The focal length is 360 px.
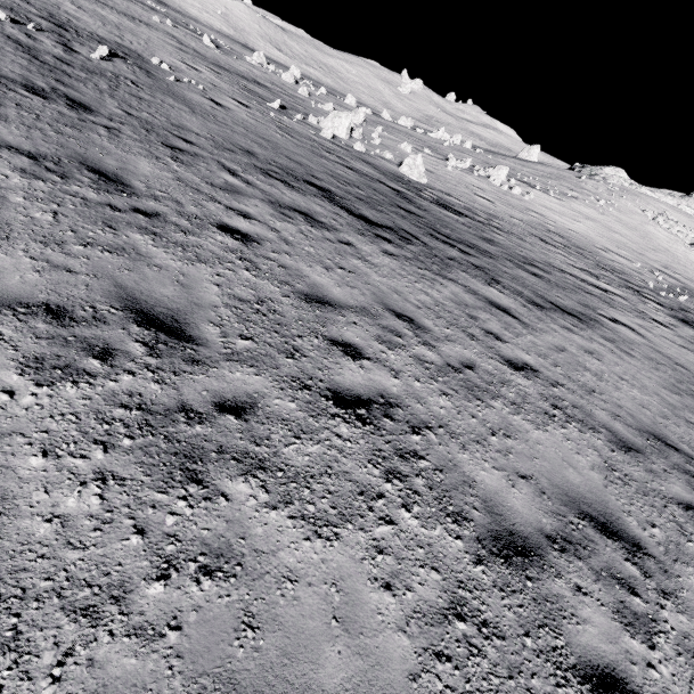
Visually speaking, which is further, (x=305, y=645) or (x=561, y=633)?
(x=561, y=633)

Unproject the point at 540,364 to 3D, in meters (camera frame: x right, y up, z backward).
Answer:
(4.03, -0.36, -7.58)

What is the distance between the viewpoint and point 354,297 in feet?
21.2

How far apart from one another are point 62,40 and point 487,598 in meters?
19.4

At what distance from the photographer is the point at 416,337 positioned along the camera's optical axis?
245 inches

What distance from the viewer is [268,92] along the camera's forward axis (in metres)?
25.2

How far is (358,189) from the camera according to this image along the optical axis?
13479 mm

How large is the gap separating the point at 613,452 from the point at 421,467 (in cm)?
406

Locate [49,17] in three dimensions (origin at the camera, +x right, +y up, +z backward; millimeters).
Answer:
(-11980, 13264, -14793)

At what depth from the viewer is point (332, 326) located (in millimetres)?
5424

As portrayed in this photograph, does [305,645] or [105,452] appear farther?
[105,452]

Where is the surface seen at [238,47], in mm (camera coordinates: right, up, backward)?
(-13202, 36575, -44822)

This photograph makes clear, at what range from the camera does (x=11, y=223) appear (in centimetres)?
434

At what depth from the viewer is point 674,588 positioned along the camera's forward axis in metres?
4.05

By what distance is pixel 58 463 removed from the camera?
2.56 metres

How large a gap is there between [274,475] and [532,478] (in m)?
3.32

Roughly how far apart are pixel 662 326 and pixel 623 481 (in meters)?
15.3

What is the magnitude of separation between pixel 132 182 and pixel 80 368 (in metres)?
4.73

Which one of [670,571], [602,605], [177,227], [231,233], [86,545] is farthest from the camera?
[231,233]

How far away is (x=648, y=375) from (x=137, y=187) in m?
13.2

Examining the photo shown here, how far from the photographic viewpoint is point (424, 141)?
125ft

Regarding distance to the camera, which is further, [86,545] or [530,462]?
[530,462]

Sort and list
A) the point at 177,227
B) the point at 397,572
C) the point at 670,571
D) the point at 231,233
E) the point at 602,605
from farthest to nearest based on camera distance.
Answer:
the point at 231,233
the point at 177,227
the point at 670,571
the point at 602,605
the point at 397,572
